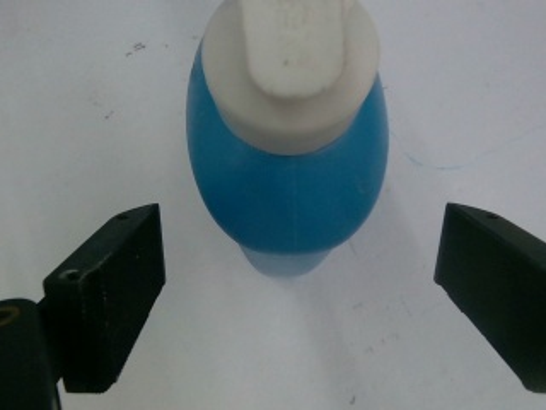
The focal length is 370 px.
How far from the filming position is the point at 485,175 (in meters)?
0.256

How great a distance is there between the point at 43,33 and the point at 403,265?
318 millimetres

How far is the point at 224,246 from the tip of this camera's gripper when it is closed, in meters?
0.141

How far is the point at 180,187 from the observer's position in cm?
25.6

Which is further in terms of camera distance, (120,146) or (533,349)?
(120,146)

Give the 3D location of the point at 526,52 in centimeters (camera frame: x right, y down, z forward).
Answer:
(18.7, -11.3, 27.5)

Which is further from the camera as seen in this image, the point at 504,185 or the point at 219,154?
the point at 504,185

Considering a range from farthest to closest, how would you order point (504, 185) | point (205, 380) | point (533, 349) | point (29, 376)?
point (504, 185) → point (205, 380) → point (533, 349) → point (29, 376)

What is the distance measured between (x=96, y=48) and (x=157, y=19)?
5.2cm

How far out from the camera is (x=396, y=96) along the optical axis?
269mm

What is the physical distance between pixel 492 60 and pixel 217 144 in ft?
0.899

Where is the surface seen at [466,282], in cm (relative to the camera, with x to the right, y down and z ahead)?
(4.8, 1.9, 9.3)

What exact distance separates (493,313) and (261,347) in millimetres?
173

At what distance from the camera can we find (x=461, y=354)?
232 millimetres

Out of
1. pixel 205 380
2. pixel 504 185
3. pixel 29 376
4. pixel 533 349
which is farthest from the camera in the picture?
pixel 504 185

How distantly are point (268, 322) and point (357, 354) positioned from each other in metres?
0.059

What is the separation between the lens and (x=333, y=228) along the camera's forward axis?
0.091m

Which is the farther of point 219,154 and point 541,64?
point 541,64

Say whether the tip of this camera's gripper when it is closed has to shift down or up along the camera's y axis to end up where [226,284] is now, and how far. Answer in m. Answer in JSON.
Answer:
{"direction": "down", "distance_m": 0.045}

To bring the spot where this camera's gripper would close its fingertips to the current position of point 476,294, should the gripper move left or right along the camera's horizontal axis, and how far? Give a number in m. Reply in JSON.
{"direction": "right", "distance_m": 0.042}

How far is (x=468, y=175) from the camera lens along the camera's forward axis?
0.256 m

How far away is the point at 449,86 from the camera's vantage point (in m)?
0.270

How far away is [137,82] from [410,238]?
0.224 metres

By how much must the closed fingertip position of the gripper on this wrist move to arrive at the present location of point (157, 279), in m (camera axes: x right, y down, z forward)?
(-0.038, 0.014, -0.013)

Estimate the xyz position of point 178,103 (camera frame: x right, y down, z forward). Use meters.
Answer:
(-0.069, -0.074, 0.269)

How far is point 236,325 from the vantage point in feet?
0.775

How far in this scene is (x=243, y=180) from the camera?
0.275 ft
